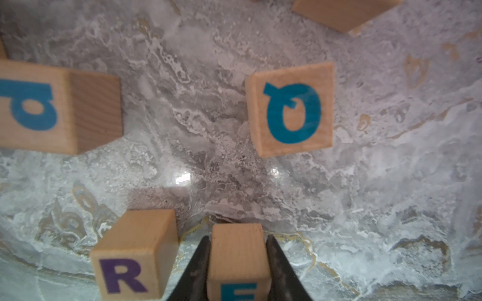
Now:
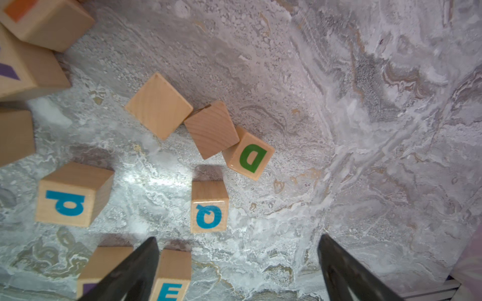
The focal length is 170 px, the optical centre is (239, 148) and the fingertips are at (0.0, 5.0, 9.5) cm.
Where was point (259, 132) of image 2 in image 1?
out of view
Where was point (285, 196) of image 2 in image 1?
[430, 92]
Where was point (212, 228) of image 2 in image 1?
[302, 143]
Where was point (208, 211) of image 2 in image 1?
[290, 100]
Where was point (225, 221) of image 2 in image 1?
[328, 126]
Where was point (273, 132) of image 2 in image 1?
out of view
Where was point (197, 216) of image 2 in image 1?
[269, 114]
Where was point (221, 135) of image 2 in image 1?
out of view
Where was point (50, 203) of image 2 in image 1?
[2, 106]
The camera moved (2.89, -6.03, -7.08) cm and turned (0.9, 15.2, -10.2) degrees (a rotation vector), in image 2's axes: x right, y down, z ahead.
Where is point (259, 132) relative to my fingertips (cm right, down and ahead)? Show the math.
Same point in image 1: out of view, so can't triangulate
Depth by eye ≈ 16.0 cm
Right of the camera = (x - centre x) · depth / focal length = (259 - 239) · 16.0 / 170 = 1.9 cm
Down from the camera = (y - centre y) · depth / focal length = (132 - 148) · 16.0 / 170 = -1.5 cm
Offset = (right, down, depth) - fingertips = (1.9, -1.5, 16.0) - (0.0, 5.0, 9.5) = (1.9, -6.5, 6.5) cm
Between the fingers? no
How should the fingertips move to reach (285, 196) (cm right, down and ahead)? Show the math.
Same point in image 1: (430, 92)
Lens distortion: small
With the camera's turn undone = (430, 92) rotated by (-0.9, -15.2, 10.2) degrees = (354, 130)
Parallax in x = 354 - 285 = 69 px
Pixels from centre = 354 - 239 = 115 px
Depth = (focal length · move right - pixels from centre · move ahead) / parallax = (170 · 2.89 - 115 · (-7.08)) / 69 = (491.3 - (-814.2)) / 69 = 1305.5 / 69 = 18.9 cm
Right of the camera ≈ 5.1 cm
Down from the camera ≈ 5.0 cm
Offset = (right, down, depth) - fingertips = (5.1, 5.0, 18.9) - (0.0, 5.0, 9.5) = (5.1, 0.0, 9.4) cm
Between the fingers? no
